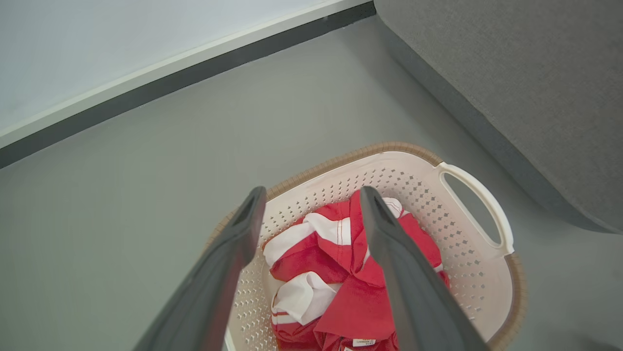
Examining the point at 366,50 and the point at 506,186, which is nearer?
the point at 506,186

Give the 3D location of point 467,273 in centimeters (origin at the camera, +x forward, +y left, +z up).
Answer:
(28.3, -19.0, -10.6)

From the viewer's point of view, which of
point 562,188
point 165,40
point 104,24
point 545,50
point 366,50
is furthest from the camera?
point 366,50

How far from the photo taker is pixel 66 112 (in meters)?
0.441

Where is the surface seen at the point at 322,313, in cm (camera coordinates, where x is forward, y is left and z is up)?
(27.8, -1.3, -15.0)

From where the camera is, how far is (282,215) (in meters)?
0.293

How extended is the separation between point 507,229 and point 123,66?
656 millimetres

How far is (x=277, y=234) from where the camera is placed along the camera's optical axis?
0.329 m

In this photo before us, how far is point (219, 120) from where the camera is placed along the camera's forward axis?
1.553ft

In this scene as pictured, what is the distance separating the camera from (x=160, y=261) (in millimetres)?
362

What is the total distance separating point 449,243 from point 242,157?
35.9 cm

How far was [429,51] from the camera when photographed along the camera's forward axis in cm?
36.8

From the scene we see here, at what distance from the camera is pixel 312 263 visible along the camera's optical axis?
299 millimetres

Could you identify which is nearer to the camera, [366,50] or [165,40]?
[165,40]

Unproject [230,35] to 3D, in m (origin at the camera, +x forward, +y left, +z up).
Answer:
(0.496, 0.170, 0.320)

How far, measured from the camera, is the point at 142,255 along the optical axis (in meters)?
0.366

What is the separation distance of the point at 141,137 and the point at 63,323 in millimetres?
329

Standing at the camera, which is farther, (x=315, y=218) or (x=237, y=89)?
(x=237, y=89)

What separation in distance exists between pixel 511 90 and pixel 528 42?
0.056 meters

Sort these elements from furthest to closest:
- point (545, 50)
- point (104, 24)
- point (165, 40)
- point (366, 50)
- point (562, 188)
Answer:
point (366, 50) → point (165, 40) → point (104, 24) → point (562, 188) → point (545, 50)

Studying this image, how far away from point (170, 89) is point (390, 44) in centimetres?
46.2

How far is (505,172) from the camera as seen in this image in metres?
0.417

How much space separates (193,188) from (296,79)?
31.2 cm
